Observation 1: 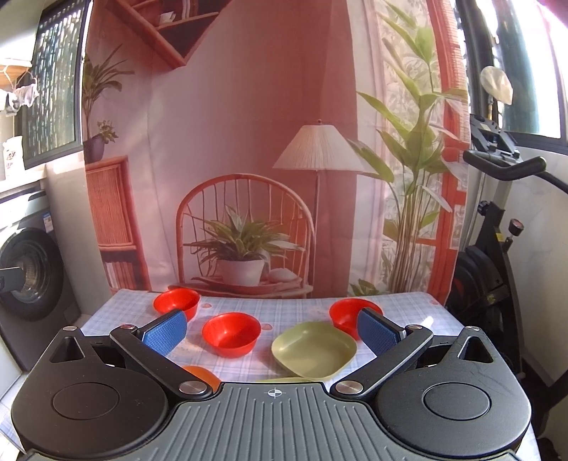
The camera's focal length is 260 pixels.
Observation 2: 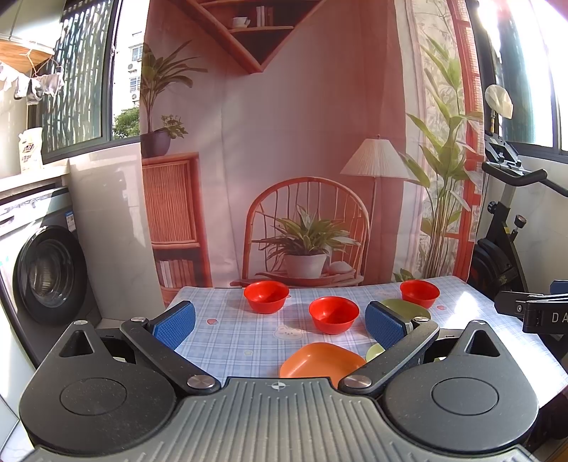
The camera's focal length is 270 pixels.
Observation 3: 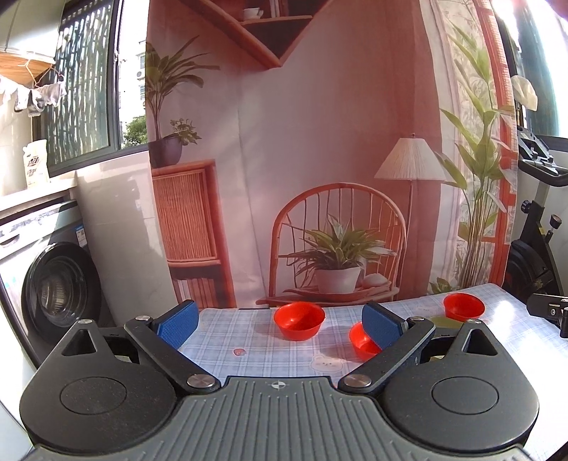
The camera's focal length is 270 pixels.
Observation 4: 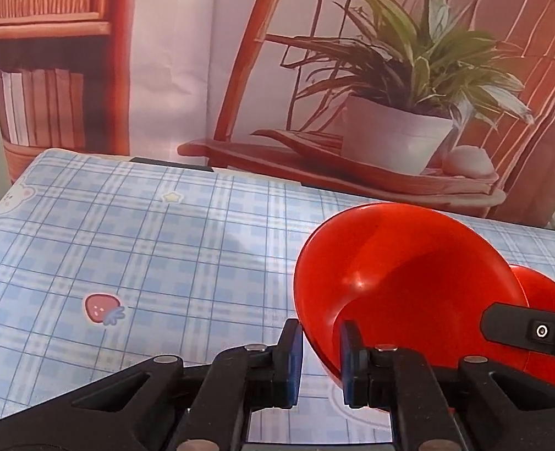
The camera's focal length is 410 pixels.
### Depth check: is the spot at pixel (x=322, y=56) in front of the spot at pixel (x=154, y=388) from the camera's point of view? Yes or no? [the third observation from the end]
No.

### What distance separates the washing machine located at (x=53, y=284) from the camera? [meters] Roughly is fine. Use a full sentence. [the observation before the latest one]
The picture puts the washing machine located at (x=53, y=284) at a depth of 0.97 m.

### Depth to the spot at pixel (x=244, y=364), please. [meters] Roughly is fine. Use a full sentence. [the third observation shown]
From the look of it, the spot at pixel (x=244, y=364) is 0.51 m from the camera.

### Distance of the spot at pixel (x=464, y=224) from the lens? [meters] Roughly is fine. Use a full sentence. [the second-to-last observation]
The picture puts the spot at pixel (x=464, y=224) at a depth of 0.73 m.

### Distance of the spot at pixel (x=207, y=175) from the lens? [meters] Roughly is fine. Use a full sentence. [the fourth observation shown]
Measured from the camera, the spot at pixel (x=207, y=175) is 0.41 m away.

